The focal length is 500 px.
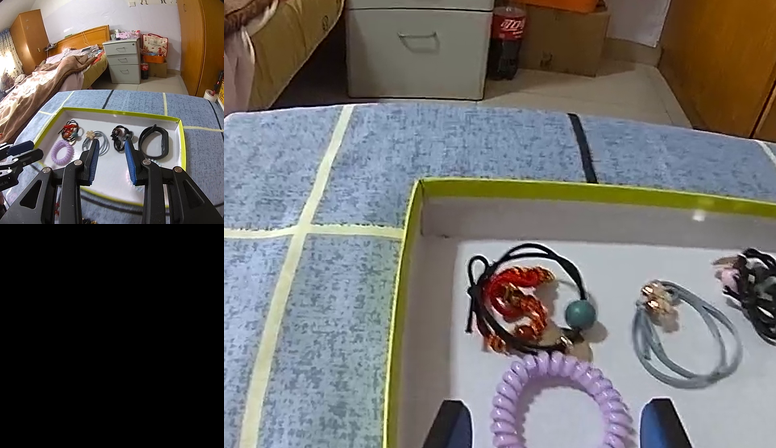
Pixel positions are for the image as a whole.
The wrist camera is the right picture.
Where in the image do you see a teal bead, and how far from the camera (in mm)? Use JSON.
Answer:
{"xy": [580, 314], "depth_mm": 198}

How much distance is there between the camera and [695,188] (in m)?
0.29

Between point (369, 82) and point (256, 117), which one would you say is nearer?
point (256, 117)

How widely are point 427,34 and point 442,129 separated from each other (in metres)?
1.03

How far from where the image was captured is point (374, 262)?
0.745 feet

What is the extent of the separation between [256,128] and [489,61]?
1.23 meters

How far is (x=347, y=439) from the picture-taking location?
16.1 centimetres

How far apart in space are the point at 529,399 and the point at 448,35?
121.3cm

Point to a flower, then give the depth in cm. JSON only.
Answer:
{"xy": [682, 336], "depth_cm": 20.7}

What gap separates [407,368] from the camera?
0.17 metres

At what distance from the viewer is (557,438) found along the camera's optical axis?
16.8 cm

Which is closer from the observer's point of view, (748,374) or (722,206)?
(748,374)

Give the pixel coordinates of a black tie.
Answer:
(759, 290)

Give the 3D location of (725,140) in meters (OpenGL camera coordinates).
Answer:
(0.169, 0.068, -0.346)

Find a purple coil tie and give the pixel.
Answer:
[559,437]

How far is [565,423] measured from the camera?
17.3 cm

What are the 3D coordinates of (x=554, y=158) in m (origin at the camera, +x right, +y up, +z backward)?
(0.033, 0.040, -0.299)

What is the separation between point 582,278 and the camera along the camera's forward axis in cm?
22.8

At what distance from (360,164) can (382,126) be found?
0.04 metres

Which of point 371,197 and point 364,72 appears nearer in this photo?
point 371,197

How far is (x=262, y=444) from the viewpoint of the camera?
0.505 feet
